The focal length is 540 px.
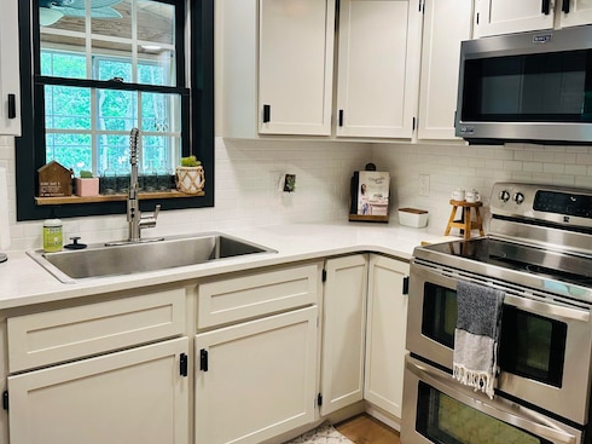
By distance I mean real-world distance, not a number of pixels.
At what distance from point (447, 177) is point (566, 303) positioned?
127cm

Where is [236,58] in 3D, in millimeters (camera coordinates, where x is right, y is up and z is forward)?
(-288, 790, 2627)

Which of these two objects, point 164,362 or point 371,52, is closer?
point 164,362

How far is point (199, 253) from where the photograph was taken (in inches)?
106

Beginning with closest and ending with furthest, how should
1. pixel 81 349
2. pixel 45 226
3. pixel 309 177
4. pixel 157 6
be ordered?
pixel 81 349 < pixel 45 226 < pixel 157 6 < pixel 309 177

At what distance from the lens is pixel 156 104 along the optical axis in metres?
2.70

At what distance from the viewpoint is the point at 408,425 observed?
2.42 metres

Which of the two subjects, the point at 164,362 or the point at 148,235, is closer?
the point at 164,362

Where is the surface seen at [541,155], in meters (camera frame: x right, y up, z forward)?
(1.17, 0.32, 2.51)

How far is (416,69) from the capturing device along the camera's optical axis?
2657mm

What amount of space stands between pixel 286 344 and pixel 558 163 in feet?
4.90

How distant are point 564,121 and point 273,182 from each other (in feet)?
4.99

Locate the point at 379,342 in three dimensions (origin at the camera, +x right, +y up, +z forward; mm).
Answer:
(406, -581, 2633)

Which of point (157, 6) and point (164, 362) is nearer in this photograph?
point (164, 362)

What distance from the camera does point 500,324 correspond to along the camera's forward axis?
195cm

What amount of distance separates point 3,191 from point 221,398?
1.14 meters

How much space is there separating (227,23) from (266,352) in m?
1.57

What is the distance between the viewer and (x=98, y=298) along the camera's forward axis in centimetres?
188

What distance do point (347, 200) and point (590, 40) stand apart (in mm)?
1688

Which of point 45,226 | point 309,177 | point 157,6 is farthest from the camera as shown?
point 309,177

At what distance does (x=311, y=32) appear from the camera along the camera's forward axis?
104 inches

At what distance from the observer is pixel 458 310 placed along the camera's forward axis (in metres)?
2.08

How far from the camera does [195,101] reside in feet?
9.00
